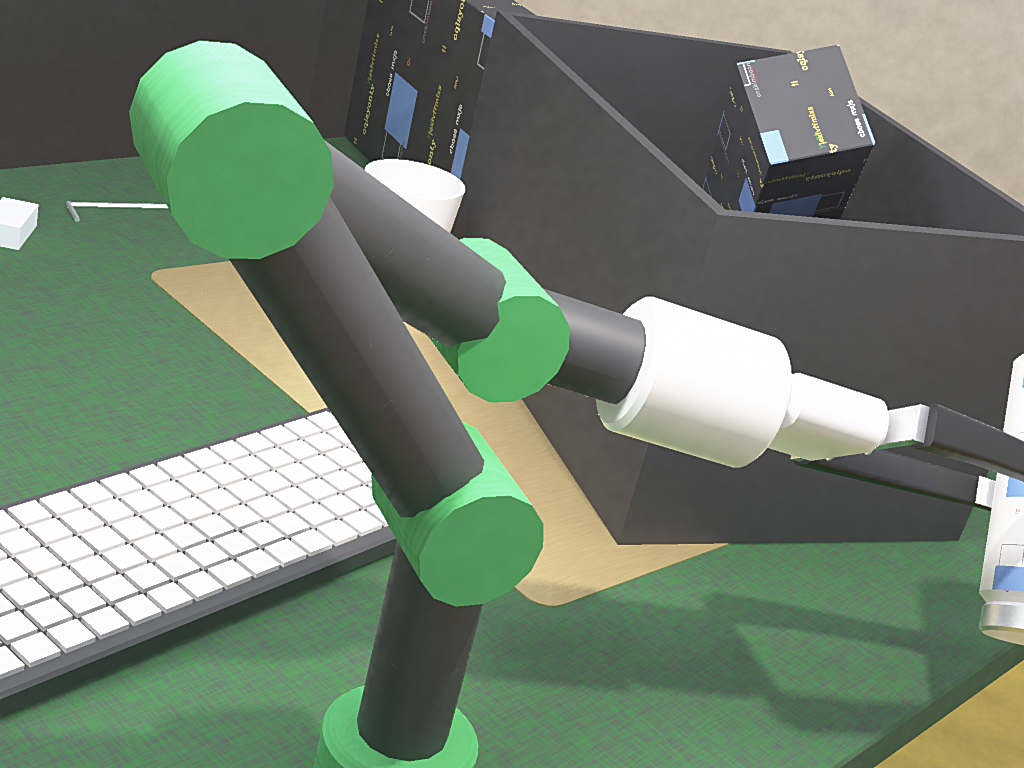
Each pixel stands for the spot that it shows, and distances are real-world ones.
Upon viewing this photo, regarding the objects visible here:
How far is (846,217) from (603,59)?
0.734 feet

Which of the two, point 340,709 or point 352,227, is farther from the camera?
point 340,709

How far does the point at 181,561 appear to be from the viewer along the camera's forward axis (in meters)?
0.772

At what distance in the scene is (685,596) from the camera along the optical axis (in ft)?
2.891

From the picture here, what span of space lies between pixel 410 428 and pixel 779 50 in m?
0.758

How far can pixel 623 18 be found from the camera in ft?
12.287

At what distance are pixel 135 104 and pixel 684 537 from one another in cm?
52.1

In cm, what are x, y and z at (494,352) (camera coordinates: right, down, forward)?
(-0.8, -1.4, 65.3)

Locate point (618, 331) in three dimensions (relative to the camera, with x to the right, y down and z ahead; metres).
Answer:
(0.049, -0.024, 0.680)

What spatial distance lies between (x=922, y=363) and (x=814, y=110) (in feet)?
0.559

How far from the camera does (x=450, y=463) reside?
57.9 centimetres

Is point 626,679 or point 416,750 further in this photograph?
point 626,679

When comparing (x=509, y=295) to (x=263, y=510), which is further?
(x=263, y=510)

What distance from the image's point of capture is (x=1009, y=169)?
3.941 metres

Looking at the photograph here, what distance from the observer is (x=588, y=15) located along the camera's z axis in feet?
12.273

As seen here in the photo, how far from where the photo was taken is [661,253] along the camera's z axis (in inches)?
34.34

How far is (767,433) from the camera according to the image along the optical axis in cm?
69.3

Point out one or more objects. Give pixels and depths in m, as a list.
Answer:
- hex key (110, 205): 1.190 m
- keyboard (177, 549): 0.785 m
